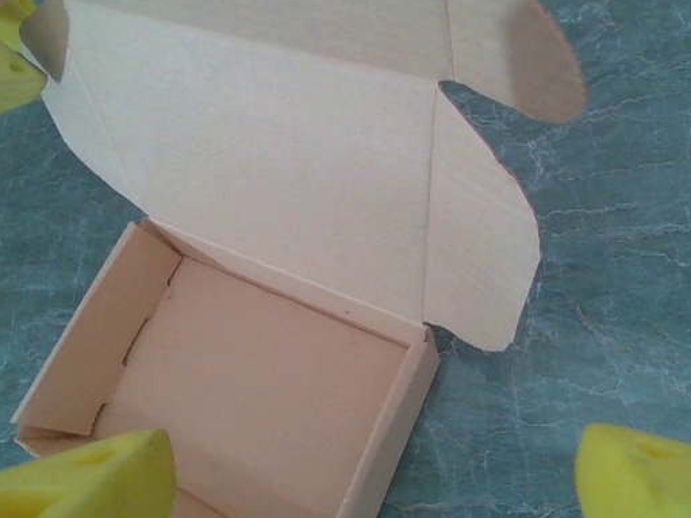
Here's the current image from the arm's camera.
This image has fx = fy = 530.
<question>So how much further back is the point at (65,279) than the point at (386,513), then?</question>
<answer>around 8 centimetres</answer>
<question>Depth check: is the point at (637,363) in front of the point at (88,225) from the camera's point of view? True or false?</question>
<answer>true</answer>
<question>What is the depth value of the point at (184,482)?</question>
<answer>around 25 centimetres</answer>
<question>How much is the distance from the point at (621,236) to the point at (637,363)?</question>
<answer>around 6 centimetres</answer>
